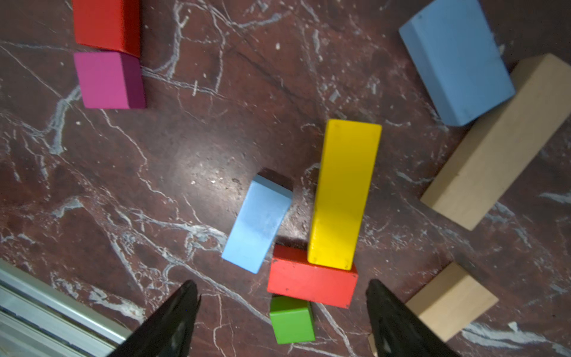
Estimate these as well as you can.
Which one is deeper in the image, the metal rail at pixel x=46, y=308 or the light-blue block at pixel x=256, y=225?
the metal rail

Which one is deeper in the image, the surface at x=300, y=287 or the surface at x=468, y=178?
the surface at x=300, y=287

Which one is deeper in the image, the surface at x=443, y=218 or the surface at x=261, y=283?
the surface at x=261, y=283

